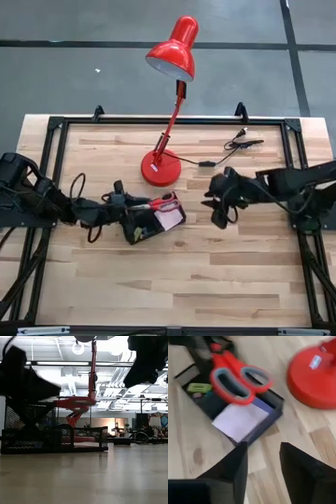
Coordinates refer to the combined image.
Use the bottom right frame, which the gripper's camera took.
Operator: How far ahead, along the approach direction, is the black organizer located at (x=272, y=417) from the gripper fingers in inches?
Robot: 5.8 in
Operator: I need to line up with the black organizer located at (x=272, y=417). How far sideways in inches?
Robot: right: 1.0 in
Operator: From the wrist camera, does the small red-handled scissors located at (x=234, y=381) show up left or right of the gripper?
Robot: left
